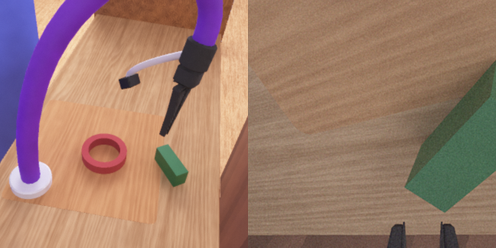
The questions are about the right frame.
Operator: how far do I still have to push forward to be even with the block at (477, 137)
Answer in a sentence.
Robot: In the gripper's forward direction, the gap from the tips to the block at (477, 137) measures 6.1 cm.
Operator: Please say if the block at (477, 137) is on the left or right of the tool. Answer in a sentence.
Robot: To grasp the block at (477, 137), the jaws have to slide right.
